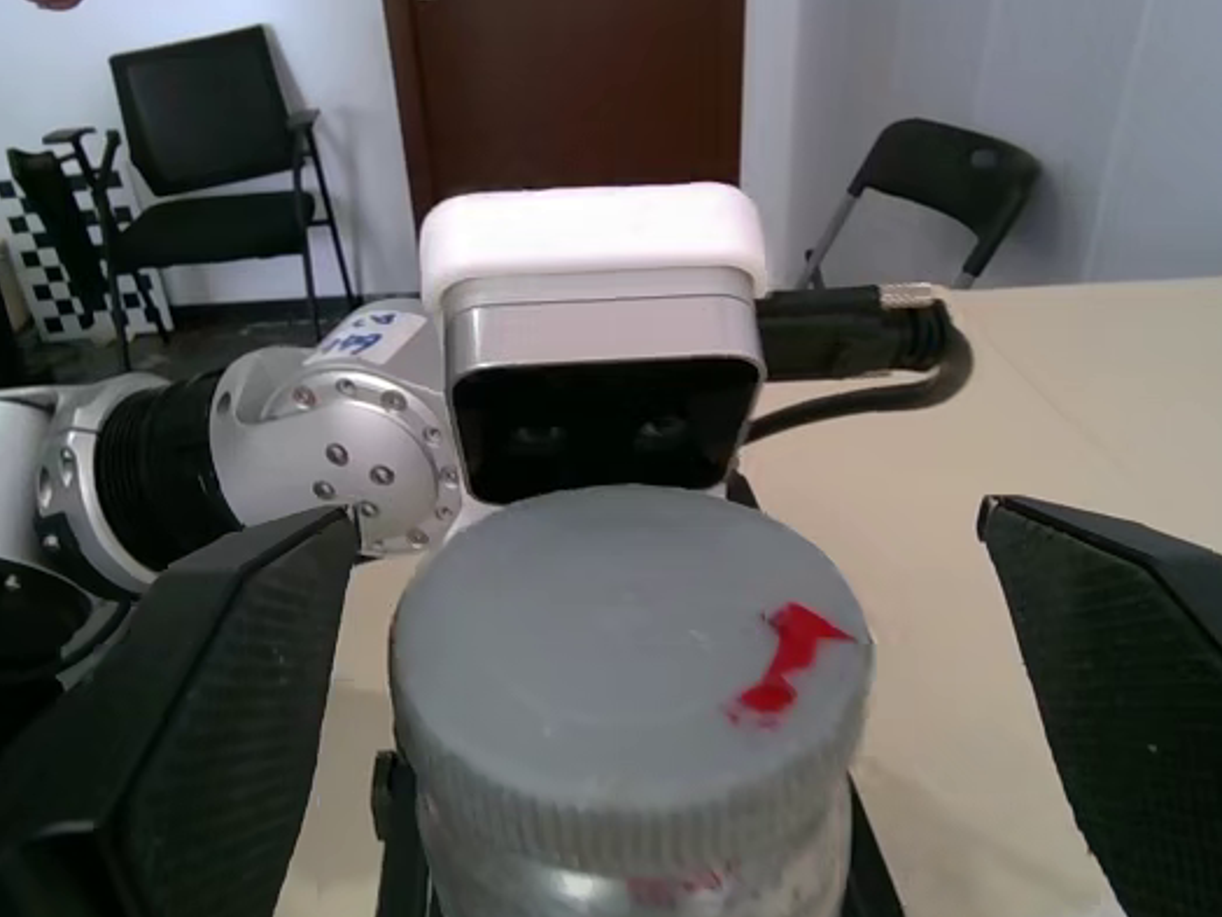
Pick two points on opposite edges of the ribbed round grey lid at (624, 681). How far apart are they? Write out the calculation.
Physical size ≈ 4.2 cm
Endpoints: (392, 681), (868, 681)
Size in pixels = 868 - 392 = 476 px
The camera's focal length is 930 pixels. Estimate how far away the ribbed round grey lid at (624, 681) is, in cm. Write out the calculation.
Depth = focal length * physical size / size in pixels = 930 * 4.2 / 476 = 8.2 cm
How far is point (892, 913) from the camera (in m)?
0.106
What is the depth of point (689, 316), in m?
0.112
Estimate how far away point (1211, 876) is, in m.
0.066
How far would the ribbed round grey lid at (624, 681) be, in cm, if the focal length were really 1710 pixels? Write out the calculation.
Depth = focal length * physical size / size in pixels = 1710 * 4.2 / 476 = 15.1 cm
